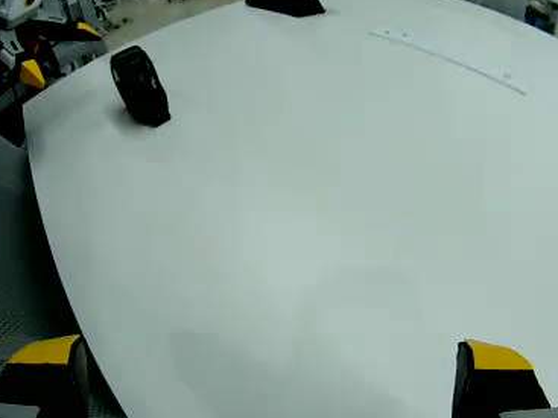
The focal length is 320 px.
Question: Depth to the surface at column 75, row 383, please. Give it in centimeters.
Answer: 7.5

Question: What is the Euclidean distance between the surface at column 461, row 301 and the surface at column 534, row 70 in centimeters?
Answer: 46.8

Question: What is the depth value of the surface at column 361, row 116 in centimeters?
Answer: 32.0

